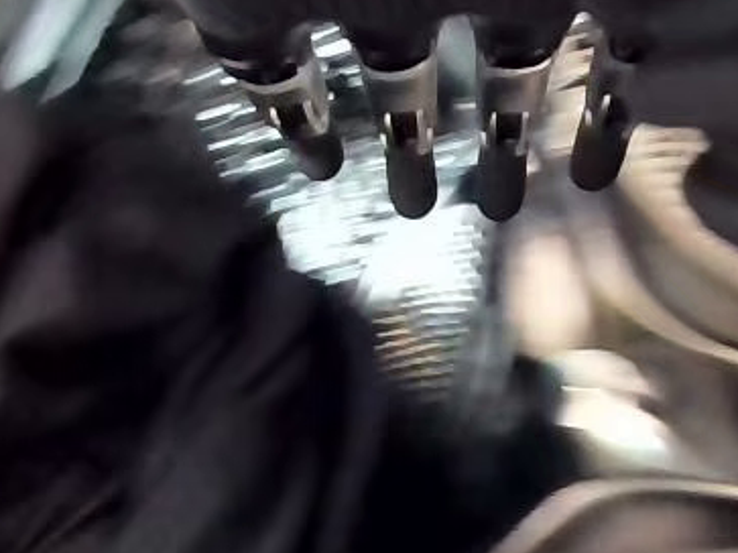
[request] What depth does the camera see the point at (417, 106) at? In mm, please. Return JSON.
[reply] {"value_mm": 125}
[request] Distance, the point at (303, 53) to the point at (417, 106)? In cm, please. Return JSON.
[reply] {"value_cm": 3}
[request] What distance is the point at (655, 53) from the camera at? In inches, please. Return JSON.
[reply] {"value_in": 2}
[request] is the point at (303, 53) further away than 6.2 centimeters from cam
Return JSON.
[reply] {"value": true}
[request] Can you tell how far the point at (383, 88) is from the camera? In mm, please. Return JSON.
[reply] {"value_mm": 121}
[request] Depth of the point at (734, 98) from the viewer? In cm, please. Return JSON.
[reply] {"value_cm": 5}
